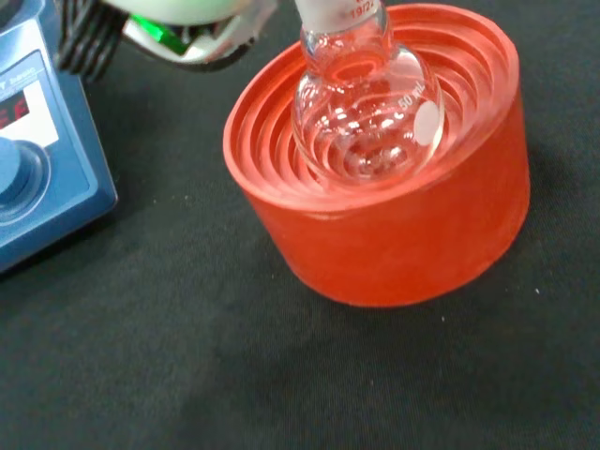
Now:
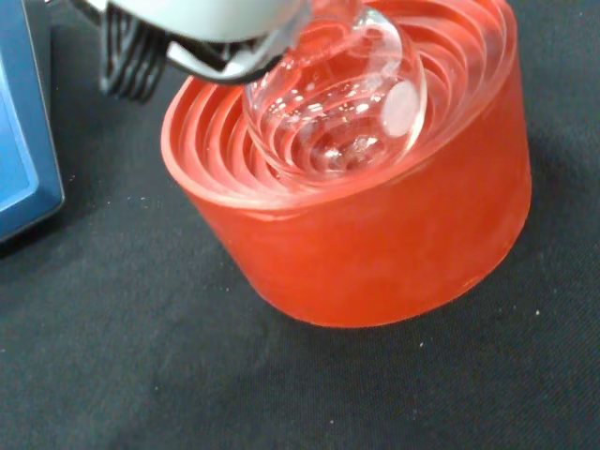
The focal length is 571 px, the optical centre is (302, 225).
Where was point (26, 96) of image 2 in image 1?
[76, 106]
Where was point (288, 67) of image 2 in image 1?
[332, 89]
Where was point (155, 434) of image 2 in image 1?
[222, 396]
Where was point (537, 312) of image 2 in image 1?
[537, 291]
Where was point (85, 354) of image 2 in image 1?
[152, 333]
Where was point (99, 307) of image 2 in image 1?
[159, 294]
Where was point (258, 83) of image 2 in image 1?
[306, 103]
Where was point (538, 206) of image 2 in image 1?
[536, 204]
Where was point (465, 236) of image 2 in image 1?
[479, 230]
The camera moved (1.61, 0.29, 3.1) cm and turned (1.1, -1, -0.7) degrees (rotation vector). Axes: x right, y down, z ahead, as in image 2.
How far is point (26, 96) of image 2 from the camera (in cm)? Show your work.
Same point in image 1: (76, 106)
Lens distortion: small
Corrected for the turn = (76, 106) rotated by (-1.1, 1, 0.7) degrees = (90, 115)
Shift in x = 90 − 26 = 64 px
Pixels from centre = 90 − 302 = -212 px
Depth = (focal length × move right − pixels from centre × move ahead) / shift = (571 × 1.61 − (-212) × 3.1) / 64 = (919.31 − (-657.2)) / 64 = 1576.51 / 64 = 24.6 cm
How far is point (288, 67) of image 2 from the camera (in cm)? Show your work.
Same point in image 1: (332, 89)
Lens distortion: small
Corrected for the turn = (332, 89) rotated by (-1.1, 1, 0.7) degrees = (343, 101)
Shift in x = 343 − 288 = 55 px
Pixels from centre = 343 − 302 = 41 px
Depth = (focal length × move right − pixels from centre × move ahead) / shift = (571 × 1.61 − 41 × 3.1) / 55 = (919.31 − 127.1) / 55 = 792.21 / 55 = 14.4 cm
